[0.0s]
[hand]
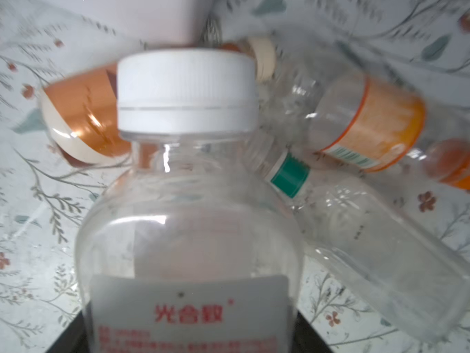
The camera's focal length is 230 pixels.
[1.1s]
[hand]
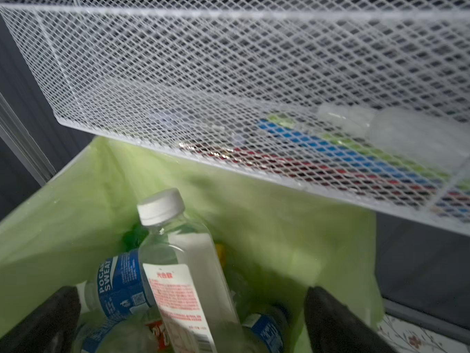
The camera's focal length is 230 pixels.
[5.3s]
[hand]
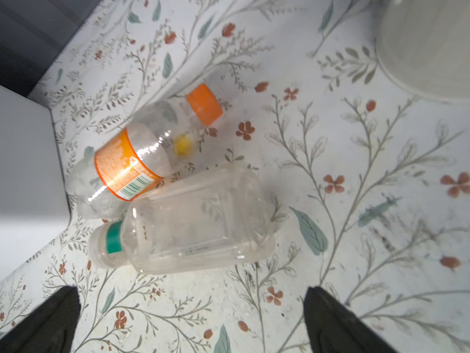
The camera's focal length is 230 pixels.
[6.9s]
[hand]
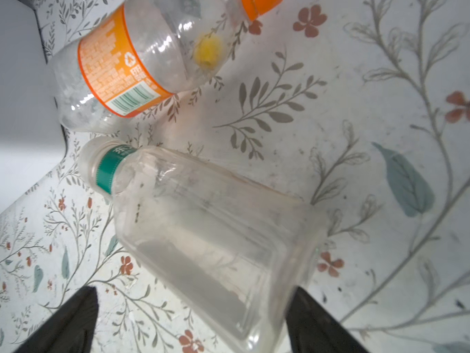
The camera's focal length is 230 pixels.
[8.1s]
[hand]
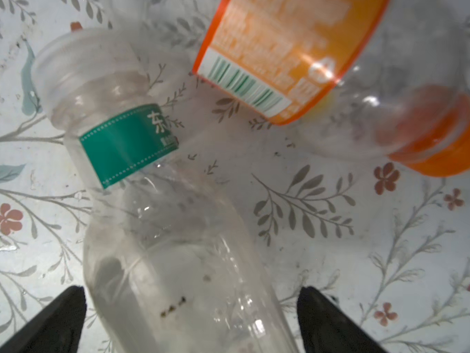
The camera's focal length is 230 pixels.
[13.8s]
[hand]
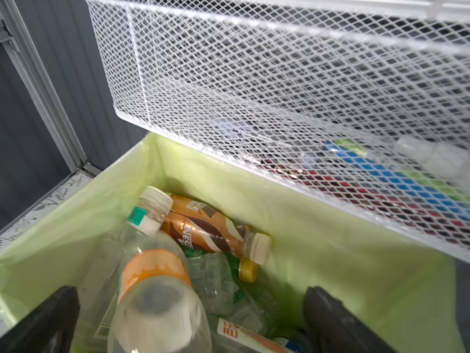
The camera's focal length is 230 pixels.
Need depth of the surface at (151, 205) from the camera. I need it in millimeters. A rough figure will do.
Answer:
281 mm.
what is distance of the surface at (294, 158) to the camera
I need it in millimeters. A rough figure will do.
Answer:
193 mm.
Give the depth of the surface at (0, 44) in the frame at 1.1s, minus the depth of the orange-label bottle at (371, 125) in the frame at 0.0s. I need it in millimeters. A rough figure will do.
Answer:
180 mm.
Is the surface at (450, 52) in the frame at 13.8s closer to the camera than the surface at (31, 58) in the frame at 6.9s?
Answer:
Yes.
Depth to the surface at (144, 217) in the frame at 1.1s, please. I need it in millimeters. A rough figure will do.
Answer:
172 mm.
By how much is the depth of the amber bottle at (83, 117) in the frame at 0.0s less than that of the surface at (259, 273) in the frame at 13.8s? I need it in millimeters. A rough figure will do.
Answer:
221 mm.
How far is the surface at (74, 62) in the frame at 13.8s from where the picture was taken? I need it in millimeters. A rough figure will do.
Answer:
411 mm.
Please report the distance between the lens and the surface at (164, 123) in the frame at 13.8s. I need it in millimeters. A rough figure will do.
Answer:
214 mm.
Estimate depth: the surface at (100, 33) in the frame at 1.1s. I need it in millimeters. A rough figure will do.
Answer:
136 mm.
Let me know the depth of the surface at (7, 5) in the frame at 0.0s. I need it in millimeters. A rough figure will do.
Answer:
161 mm.
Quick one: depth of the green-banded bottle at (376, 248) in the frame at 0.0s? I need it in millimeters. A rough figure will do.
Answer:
162 mm.
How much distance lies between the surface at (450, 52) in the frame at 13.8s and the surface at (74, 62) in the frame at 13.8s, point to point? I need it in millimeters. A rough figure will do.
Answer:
536 mm.
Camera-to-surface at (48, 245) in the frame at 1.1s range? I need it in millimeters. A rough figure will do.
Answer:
215 mm.
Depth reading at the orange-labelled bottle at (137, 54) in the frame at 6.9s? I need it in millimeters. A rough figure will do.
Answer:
111 mm.
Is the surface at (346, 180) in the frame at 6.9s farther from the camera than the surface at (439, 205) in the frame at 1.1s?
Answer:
No.
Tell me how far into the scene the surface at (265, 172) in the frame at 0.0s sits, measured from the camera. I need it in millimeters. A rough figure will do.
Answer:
166 mm.
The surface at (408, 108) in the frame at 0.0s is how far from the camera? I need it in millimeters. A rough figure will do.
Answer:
164 mm.
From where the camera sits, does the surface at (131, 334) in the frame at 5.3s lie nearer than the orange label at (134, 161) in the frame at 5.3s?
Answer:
No.
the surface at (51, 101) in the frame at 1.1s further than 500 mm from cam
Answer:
No.
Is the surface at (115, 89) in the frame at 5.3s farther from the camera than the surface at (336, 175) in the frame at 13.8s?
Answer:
Yes.
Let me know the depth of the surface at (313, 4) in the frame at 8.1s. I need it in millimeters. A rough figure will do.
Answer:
66 mm.
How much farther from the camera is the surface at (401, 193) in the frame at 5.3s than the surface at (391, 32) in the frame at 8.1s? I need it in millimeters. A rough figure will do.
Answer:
96 mm.
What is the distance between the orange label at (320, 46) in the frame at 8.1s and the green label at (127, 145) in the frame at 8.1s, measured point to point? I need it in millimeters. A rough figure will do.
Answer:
65 mm.
